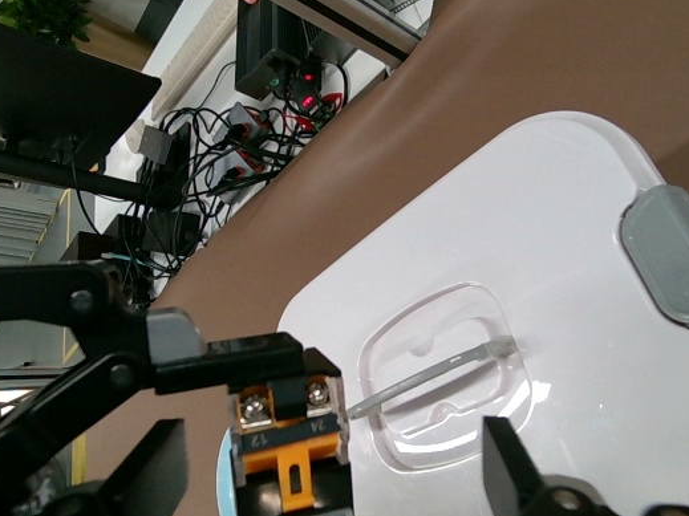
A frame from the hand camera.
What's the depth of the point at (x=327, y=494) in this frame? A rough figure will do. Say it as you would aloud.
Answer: Seventeen centimetres
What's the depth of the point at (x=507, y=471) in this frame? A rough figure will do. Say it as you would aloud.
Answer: Twelve centimetres
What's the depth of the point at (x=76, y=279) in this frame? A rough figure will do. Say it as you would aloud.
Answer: Sixteen centimetres
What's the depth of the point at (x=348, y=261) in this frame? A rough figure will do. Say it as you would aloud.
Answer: Thirty-nine centimetres
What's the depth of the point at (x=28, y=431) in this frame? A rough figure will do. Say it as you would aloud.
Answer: Fifteen centimetres
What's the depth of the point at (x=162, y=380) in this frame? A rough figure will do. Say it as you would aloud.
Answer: Sixteen centimetres
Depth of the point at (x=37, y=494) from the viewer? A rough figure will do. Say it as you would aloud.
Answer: Sixteen centimetres
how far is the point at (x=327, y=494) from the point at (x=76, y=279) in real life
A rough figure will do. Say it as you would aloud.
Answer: Ten centimetres
